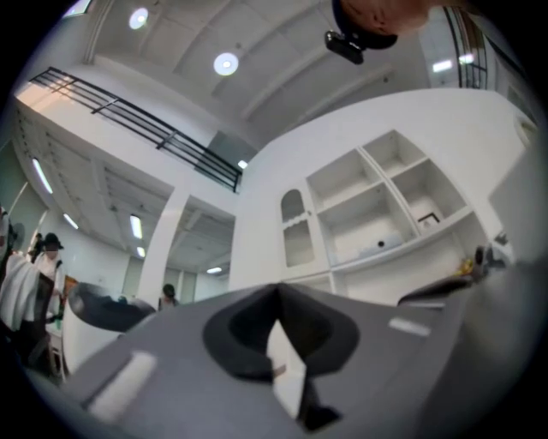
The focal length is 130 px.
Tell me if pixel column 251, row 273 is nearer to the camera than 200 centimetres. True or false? True
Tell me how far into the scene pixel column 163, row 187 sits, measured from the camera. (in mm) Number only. 1356
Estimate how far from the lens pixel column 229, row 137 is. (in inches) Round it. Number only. 130
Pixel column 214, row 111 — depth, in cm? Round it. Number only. 283
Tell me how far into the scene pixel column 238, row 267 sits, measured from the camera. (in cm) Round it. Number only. 145
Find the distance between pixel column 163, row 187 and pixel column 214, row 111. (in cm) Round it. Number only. 303
